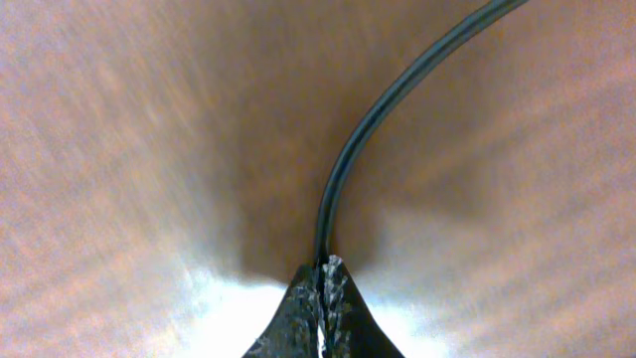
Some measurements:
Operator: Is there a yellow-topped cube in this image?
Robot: Nope
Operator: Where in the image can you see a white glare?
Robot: column 199, row 292
